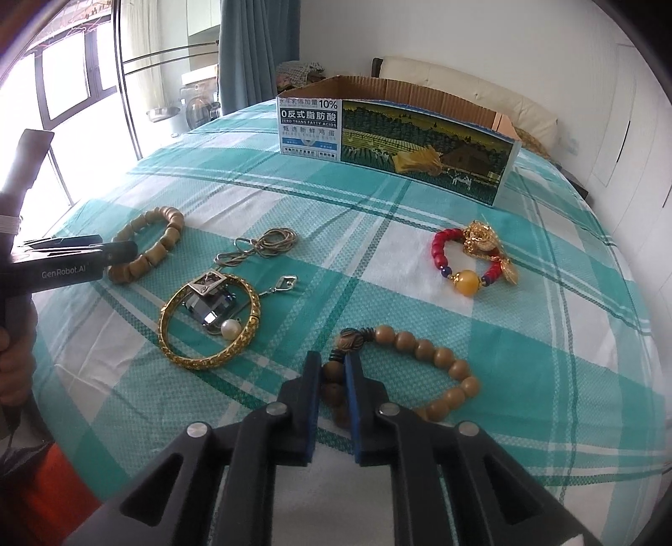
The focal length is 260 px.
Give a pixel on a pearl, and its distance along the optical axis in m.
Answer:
(230, 326), 0.130 m

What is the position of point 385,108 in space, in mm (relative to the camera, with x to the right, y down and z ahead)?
(55, -183, 209)

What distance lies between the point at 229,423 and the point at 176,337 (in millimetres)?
63

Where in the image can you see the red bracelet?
[441,248]

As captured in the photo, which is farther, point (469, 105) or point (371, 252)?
point (469, 105)

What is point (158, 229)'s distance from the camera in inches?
7.81

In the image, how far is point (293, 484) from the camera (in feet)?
0.291

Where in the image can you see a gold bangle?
(252, 315)

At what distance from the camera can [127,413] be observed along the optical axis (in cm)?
9.8

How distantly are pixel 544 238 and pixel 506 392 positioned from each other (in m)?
0.206

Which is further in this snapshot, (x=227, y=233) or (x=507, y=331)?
(x=227, y=233)

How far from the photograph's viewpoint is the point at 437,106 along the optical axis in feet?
1.046

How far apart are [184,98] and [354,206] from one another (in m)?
2.901

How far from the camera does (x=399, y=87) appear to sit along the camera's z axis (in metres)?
0.321

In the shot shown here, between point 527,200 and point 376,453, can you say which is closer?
point 376,453

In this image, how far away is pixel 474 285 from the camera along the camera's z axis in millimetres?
150

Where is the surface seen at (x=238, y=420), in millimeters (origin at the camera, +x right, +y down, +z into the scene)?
(-44, 62, 106)

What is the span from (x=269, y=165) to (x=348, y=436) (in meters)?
0.288

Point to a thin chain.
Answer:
(269, 246)

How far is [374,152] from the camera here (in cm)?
25.4

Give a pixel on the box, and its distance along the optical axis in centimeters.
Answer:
(420, 147), 22.7 centimeters

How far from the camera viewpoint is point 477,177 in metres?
0.222

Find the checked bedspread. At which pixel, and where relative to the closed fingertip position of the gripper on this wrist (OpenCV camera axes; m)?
[378, 269], offset (0.031, -0.051, 0.042)
